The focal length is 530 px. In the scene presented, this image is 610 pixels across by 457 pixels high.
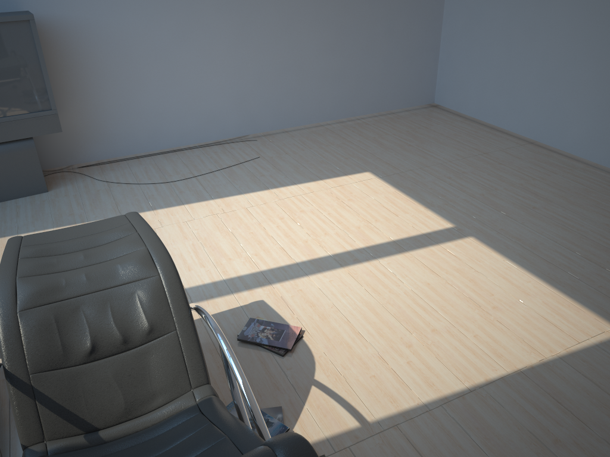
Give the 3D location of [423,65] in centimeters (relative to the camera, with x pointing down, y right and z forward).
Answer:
(-200, 145, 646)

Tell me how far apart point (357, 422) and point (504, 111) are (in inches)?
176

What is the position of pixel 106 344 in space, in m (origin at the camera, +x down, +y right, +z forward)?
(0.46, -0.79, 2.09)

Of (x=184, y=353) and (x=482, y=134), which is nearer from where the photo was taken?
(x=184, y=353)

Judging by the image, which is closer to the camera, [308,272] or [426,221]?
[308,272]

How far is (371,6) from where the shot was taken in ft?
19.1

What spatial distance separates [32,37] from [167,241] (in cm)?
200

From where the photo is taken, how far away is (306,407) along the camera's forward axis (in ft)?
8.11

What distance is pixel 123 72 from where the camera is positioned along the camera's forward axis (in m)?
4.96

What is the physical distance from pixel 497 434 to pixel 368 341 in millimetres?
798

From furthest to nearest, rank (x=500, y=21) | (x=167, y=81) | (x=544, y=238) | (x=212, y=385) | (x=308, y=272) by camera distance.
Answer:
(x=500, y=21), (x=167, y=81), (x=544, y=238), (x=308, y=272), (x=212, y=385)

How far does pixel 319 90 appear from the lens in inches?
235

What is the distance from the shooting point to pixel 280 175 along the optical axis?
4896 millimetres

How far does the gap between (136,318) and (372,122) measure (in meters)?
4.63

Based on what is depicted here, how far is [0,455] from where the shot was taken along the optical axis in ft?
5.34

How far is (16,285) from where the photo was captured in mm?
2249

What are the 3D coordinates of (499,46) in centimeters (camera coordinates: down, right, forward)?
(-194, 207, 563)

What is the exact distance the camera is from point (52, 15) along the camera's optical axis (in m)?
4.51

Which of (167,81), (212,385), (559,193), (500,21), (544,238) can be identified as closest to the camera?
(212,385)

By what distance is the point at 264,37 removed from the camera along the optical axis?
17.8 feet

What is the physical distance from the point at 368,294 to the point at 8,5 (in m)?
3.78

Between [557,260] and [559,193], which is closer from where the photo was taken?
[557,260]

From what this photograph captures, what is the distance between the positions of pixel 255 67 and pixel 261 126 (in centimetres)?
64
